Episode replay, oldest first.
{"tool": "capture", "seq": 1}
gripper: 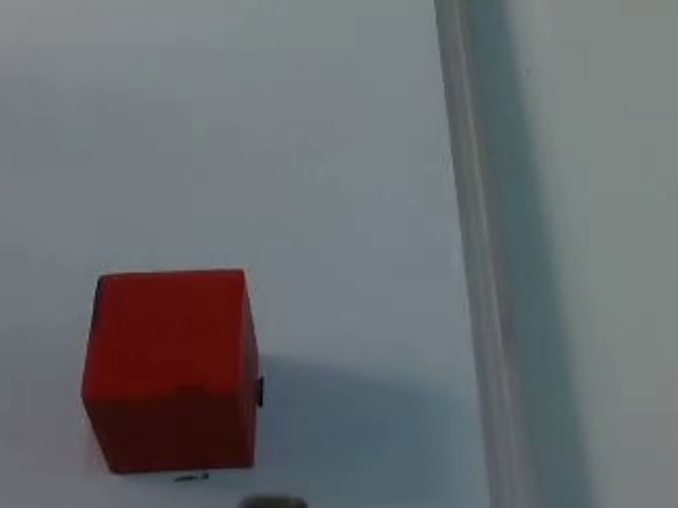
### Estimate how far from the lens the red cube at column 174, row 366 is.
Roughly 0.389 meters

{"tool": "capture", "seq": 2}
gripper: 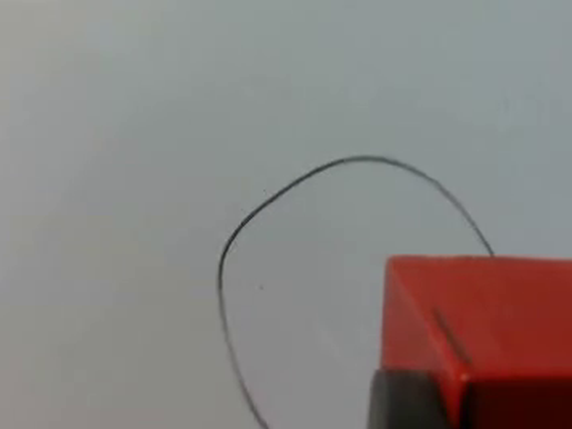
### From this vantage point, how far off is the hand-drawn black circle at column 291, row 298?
Roughly 0.349 meters

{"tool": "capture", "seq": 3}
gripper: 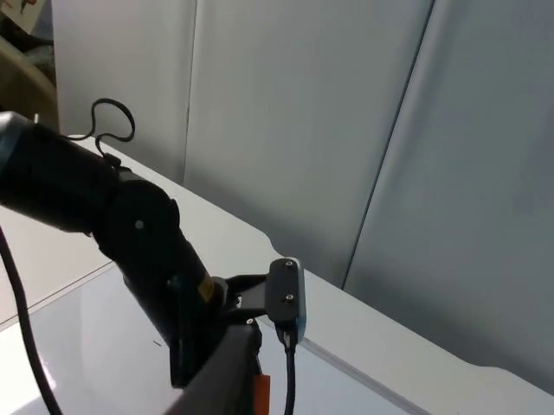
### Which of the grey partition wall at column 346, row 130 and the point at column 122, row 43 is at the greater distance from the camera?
The point at column 122, row 43

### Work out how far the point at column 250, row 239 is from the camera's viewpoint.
Roughly 0.897 meters

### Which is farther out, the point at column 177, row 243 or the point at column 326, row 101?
The point at column 326, row 101

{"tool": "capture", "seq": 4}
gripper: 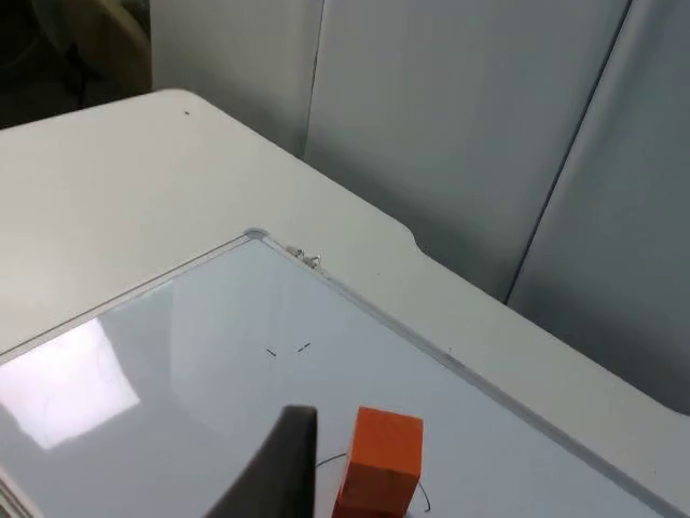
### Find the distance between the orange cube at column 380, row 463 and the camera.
Roughly 0.444 meters

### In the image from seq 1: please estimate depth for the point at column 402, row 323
Roughly 0.463 meters

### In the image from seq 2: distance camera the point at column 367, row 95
Roughly 0.380 meters

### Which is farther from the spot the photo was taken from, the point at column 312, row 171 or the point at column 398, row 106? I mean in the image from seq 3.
The point at column 312, row 171

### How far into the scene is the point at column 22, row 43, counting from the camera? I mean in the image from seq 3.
Roughly 1.957 meters

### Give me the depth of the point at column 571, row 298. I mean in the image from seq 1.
Roughly 0.473 meters

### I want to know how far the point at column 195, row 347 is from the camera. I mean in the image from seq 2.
Roughly 0.340 meters

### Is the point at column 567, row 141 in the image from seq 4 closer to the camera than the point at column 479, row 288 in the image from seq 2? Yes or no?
No

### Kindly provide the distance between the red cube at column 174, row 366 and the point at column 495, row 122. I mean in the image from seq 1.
Roughly 0.210 meters

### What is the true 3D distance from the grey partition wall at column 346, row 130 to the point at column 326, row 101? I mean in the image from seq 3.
Roughly 0.053 meters

